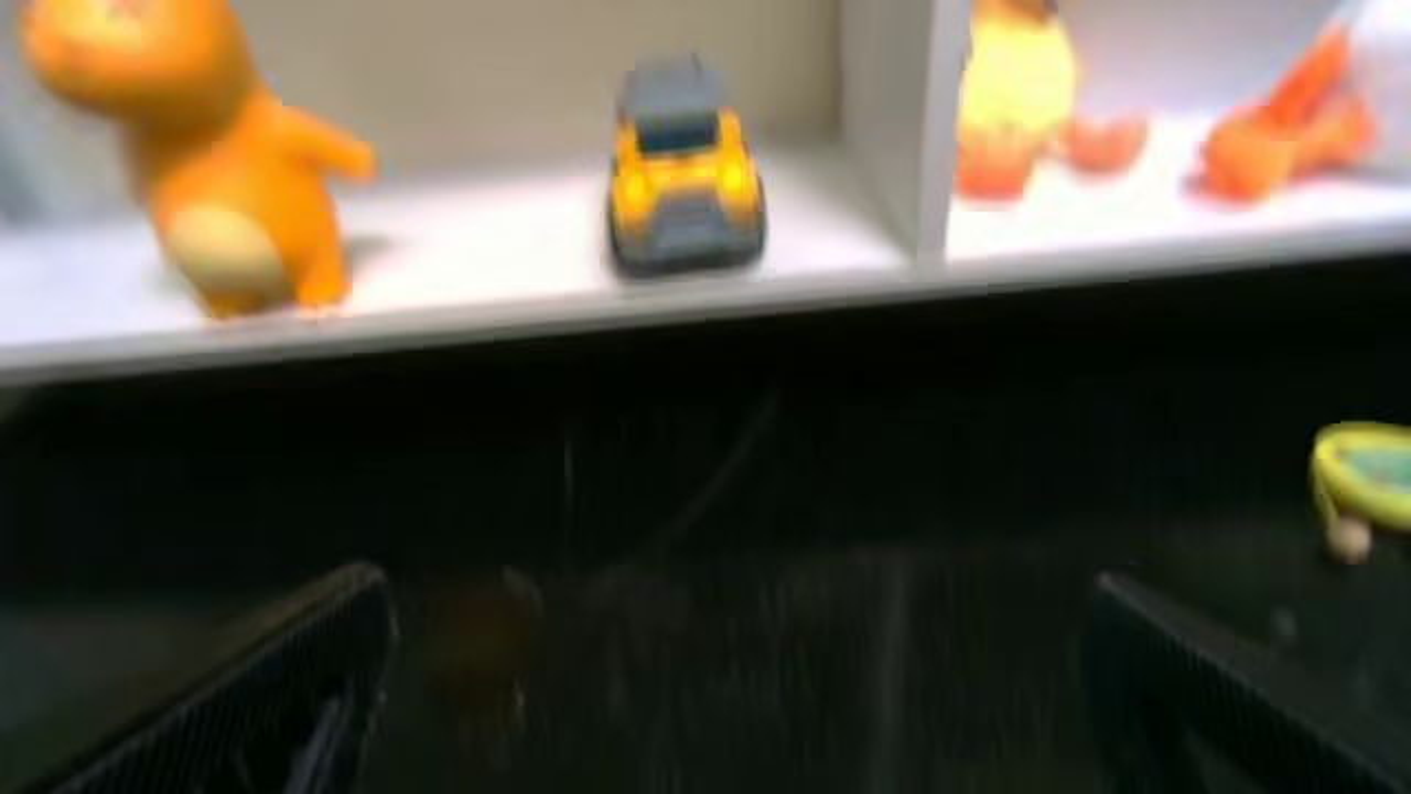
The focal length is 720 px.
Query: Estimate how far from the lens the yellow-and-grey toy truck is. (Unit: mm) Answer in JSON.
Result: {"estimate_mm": 271}
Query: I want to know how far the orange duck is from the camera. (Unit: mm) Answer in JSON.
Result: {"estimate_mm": 267}
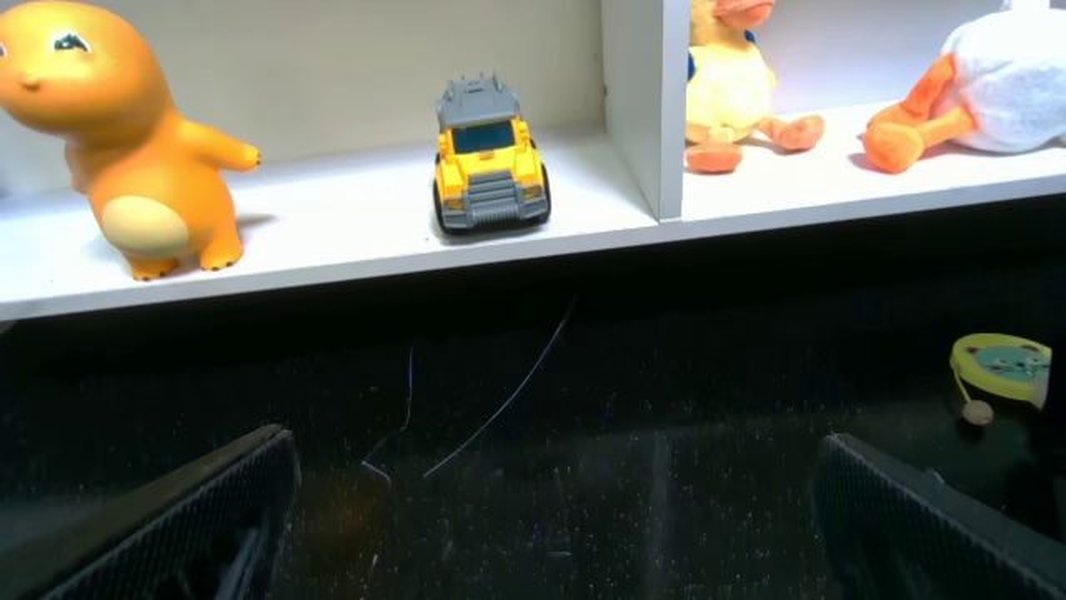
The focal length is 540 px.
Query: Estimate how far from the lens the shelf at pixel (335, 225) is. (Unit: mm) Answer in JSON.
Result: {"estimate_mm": 335}
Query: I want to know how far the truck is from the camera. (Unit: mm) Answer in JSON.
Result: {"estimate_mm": 279}
